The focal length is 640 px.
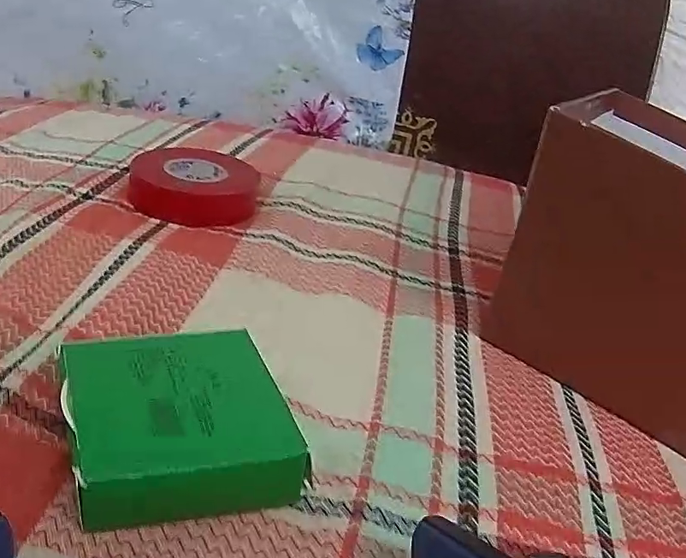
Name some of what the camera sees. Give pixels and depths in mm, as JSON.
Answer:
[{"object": "red tape roll", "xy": [193, 187], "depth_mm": 319}, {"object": "brown box", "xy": [685, 297], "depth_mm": 214}, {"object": "green box", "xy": [185, 425], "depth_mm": 156}]

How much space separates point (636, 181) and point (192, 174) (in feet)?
0.735

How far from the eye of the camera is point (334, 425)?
7.90 inches

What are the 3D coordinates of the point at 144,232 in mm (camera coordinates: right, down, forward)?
(-94, -24, 294)

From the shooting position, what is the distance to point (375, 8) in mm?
482

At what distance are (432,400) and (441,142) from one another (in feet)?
1.108

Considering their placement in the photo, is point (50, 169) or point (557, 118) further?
point (50, 169)

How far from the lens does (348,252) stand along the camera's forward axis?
12.61 inches

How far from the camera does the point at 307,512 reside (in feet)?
0.539

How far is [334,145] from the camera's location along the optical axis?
48.1 cm

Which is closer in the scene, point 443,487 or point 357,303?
point 443,487

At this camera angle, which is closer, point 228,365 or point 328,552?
point 328,552

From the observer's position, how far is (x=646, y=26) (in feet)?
1.504

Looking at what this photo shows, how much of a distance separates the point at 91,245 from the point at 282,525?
0.566 feet

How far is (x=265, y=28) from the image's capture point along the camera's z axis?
496 millimetres

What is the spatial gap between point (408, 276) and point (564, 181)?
10.8 centimetres

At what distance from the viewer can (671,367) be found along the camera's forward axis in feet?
0.743

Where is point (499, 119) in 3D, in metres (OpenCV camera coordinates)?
(0.132, -0.133, 0.506)
